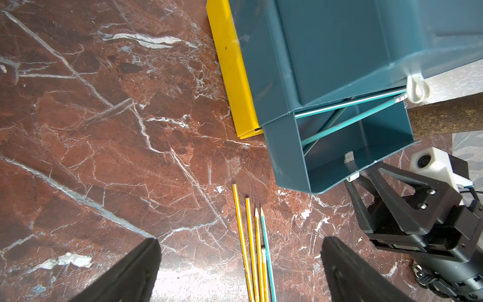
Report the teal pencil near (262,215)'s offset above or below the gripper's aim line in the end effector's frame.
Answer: Down 13.1 cm
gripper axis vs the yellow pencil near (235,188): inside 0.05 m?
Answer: No
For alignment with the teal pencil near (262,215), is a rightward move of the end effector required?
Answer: Yes
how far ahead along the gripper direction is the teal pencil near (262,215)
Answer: 14.4 cm
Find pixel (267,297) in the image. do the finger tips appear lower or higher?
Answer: Higher
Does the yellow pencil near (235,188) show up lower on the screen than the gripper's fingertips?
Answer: No
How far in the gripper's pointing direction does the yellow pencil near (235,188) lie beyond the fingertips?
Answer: 15.4 cm
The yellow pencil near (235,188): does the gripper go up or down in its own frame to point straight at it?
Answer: Down
